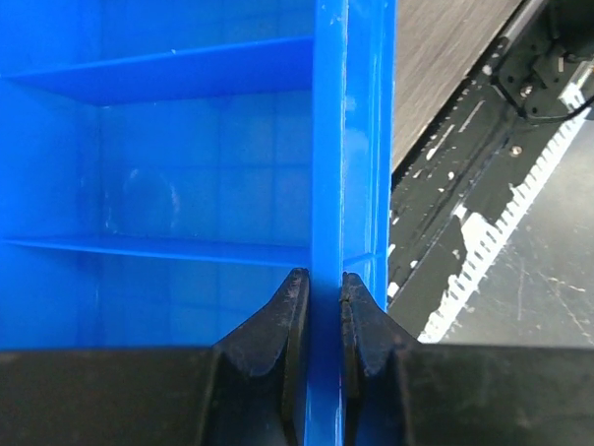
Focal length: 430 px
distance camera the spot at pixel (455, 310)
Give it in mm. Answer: Looks like 385 millimetres.
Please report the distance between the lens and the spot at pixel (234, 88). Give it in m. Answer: 0.202 metres from the camera.
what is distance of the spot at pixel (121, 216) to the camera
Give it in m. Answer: About 0.243 metres from the camera.
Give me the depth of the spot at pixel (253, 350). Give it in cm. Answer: 7.8 centimetres.
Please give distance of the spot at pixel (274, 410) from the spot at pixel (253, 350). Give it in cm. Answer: Around 1.8 centimetres, point to point.
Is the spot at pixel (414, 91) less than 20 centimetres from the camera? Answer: no
